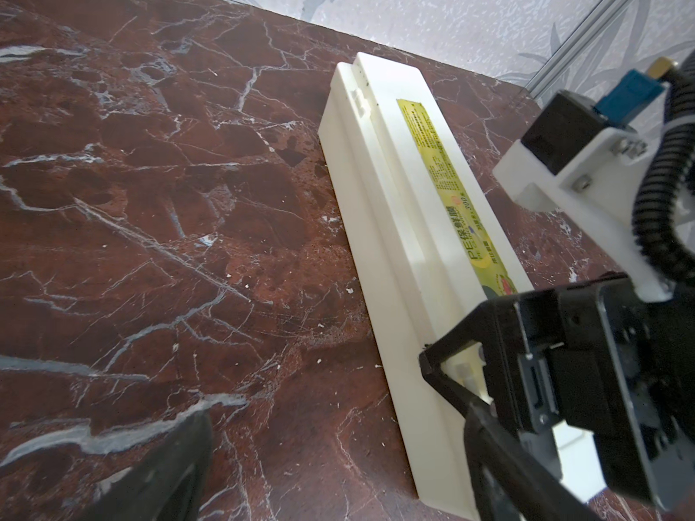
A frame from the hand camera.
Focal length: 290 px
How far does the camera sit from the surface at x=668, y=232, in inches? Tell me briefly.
It's 4.1 inches away.

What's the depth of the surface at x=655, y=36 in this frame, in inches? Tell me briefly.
It's 23.1 inches away.

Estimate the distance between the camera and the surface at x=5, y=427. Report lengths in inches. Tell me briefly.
Roughly 5.5 inches from the viewpoint.

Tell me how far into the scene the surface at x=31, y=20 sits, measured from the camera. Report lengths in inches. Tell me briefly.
The camera is 10.0 inches from the surface at x=31, y=20.

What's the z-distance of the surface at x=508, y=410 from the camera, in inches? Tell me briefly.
That's 4.4 inches.

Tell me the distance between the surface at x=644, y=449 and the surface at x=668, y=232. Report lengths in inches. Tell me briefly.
About 2.7 inches, straight-line.

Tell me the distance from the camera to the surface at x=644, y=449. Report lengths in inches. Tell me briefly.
I'd estimate 3.8 inches.

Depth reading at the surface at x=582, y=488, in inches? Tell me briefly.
It's 6.1 inches away.

